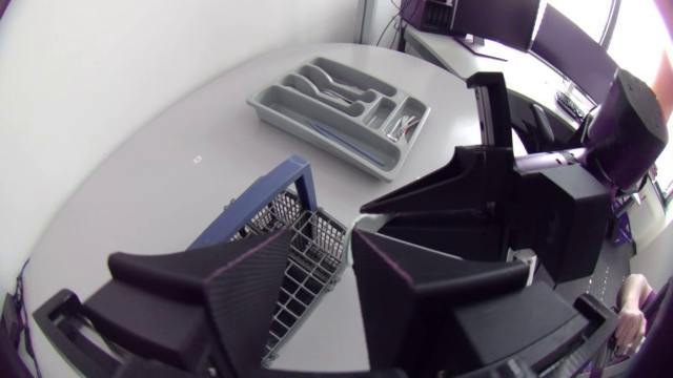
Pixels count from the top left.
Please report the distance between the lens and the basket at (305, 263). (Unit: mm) The basket at (305, 263) sits about 234 millimetres away.
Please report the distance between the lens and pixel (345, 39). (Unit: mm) Pixel (345, 39) sits about 1175 millimetres away.
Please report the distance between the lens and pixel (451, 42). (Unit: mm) Pixel (451, 42) sits about 1024 millimetres away.
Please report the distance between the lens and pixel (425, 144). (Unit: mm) Pixel (425, 144) sits about 516 millimetres away.
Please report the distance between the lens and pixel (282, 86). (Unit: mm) Pixel (282, 86) sits about 528 millimetres away.
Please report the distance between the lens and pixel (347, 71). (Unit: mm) Pixel (347, 71) sits about 620 millimetres away.
